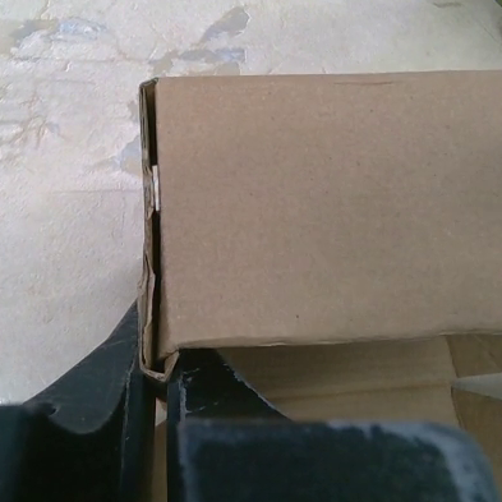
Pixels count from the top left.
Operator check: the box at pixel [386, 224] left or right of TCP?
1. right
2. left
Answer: 1
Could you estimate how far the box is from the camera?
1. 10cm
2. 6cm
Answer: 1
